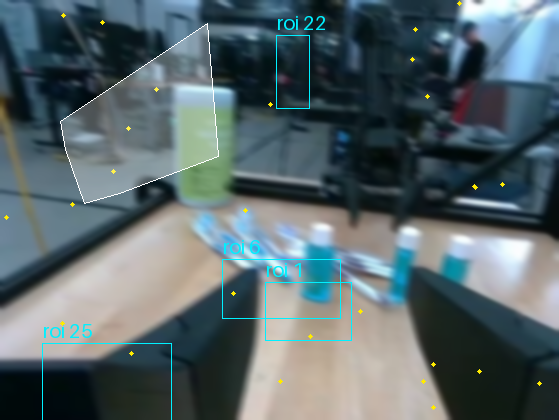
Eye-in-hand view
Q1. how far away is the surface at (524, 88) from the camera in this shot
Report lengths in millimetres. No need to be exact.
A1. 2196mm

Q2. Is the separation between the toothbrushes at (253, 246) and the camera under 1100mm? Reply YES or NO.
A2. YES

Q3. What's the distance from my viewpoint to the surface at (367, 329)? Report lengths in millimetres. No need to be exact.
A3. 393mm

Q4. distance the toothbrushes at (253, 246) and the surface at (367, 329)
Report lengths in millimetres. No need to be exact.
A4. 217mm

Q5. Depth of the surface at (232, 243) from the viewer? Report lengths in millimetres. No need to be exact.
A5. 558mm

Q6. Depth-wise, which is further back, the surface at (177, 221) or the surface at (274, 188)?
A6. the surface at (274, 188)

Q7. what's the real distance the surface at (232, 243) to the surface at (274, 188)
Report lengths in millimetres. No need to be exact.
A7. 258mm

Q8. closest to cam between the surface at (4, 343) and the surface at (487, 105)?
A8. the surface at (4, 343)

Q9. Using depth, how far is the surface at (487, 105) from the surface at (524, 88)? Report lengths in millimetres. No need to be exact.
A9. 239mm

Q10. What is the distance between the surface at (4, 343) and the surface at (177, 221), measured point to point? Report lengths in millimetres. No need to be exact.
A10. 320mm

